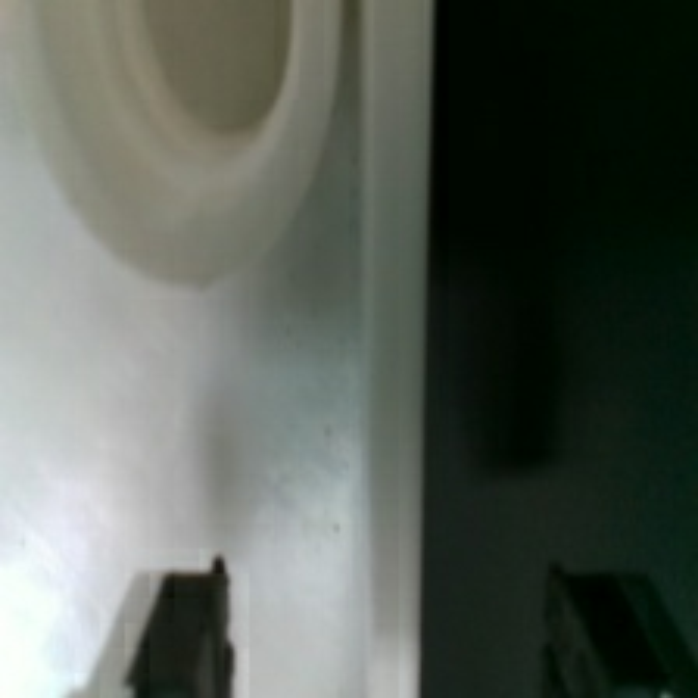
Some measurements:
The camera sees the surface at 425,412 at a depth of 90mm.
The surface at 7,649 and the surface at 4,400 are 34mm apart.
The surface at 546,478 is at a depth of 99mm.
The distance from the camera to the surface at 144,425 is 91mm.
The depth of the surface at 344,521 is 98mm.
